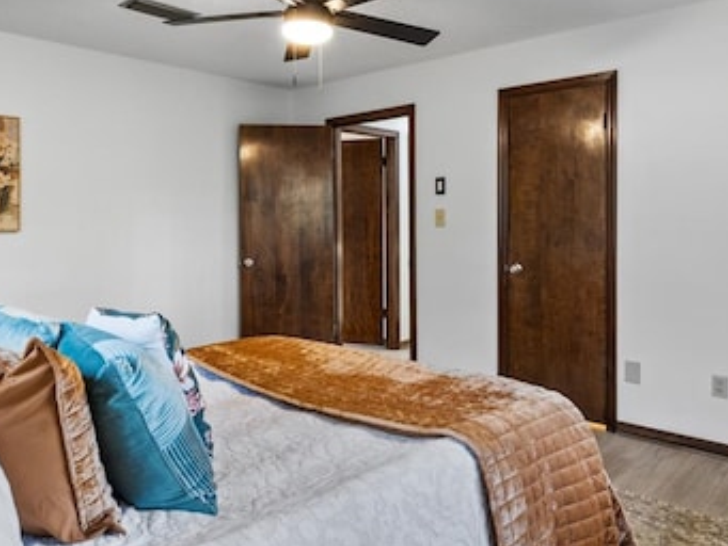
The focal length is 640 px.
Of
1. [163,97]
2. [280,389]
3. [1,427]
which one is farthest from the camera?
[163,97]

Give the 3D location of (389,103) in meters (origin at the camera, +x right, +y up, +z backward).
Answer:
(0.19, 1.31, -4.88)

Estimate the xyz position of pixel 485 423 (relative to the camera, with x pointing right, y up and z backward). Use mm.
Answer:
(319, -398, -1792)

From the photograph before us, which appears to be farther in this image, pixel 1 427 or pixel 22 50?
pixel 22 50

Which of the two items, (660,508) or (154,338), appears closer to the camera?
(154,338)

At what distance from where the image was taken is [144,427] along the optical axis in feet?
4.44

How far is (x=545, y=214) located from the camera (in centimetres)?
416

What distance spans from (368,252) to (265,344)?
12.3ft

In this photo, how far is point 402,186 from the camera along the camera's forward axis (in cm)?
658

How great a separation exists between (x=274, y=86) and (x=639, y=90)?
2.90 m

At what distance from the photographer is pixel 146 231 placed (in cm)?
451

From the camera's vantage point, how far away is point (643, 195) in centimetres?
380

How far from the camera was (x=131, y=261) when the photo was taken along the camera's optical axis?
4424 mm

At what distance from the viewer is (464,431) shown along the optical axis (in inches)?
67.5

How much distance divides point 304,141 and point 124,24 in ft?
6.15

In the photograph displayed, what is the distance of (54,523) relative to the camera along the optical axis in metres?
1.20

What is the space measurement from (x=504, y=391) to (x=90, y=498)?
130 centimetres

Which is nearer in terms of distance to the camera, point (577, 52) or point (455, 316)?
point (577, 52)

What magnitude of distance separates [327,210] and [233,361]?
2901mm

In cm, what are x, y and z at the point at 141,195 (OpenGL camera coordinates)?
(-160, 56, -448)

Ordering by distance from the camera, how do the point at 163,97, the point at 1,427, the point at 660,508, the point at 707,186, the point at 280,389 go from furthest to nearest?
the point at 163,97 > the point at 707,186 > the point at 660,508 > the point at 280,389 > the point at 1,427

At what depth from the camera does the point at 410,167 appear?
4821 mm

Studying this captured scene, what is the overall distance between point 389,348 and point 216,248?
2.21m
